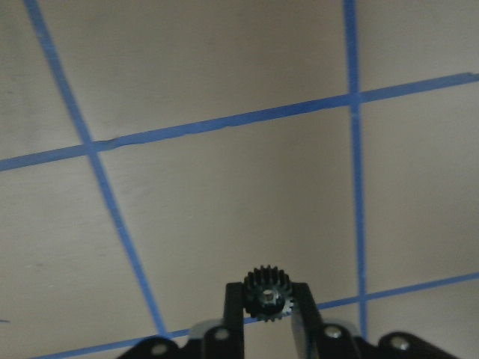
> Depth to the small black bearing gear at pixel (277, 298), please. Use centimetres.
14.1cm
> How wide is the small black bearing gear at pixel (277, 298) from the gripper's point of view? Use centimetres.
1.9cm
